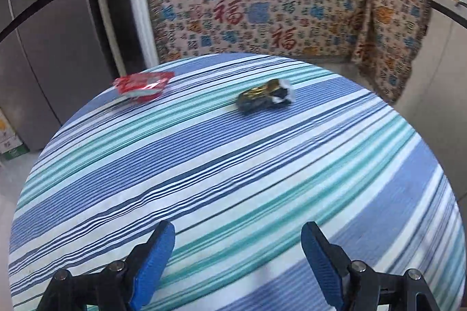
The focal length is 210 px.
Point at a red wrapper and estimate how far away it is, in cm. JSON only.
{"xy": [143, 85], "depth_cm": 25.2}
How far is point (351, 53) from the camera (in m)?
0.842
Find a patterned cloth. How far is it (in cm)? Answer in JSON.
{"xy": [275, 2], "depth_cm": 63.0}
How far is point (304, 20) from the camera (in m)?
0.701
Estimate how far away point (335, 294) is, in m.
0.064
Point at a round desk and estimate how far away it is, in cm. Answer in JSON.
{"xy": [227, 183], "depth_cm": 20.5}
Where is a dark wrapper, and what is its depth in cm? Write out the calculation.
Pixel: (265, 96)
Edges: (235, 101), (294, 90)
Size in pixels = √((294 - 235)² + (101 - 90)²) = 60 px
Actual size ≈ 8.1 cm
Depth = focal length · actual size / size in pixels = 210 · 8.1 / 60 = 28.4 cm
